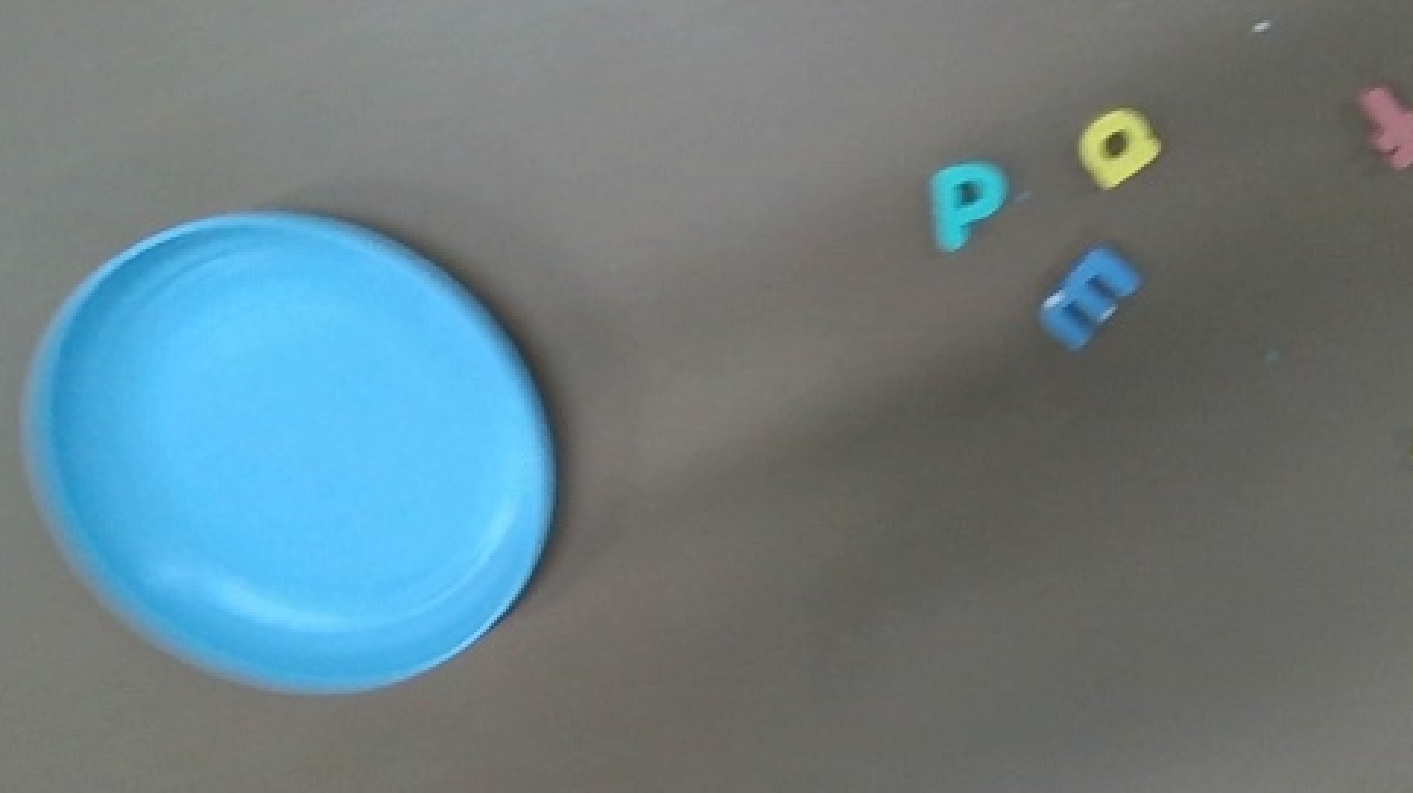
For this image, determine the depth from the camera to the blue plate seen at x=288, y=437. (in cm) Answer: 45.6
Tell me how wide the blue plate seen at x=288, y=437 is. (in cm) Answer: 20.2
